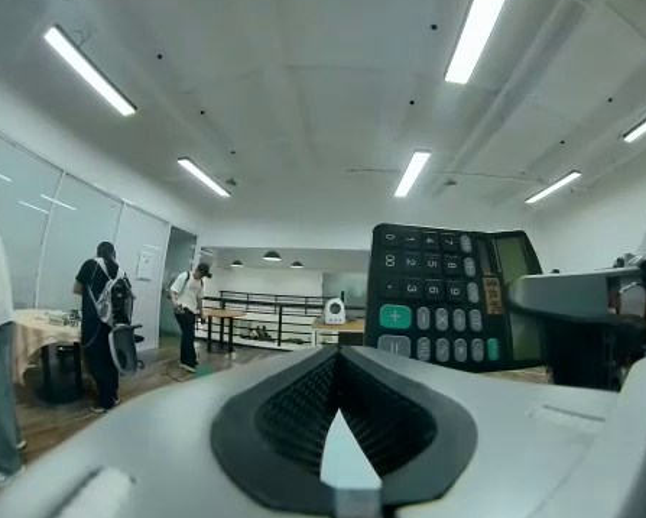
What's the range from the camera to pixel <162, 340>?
That's 398.0 cm.
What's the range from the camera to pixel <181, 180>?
That's 386.3 cm.
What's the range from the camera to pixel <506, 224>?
That's 418.3 cm.
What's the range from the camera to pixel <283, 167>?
That's 417.4 cm.
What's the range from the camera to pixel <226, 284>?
That's 768.3 cm.
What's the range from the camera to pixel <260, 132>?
That's 316.9 cm.
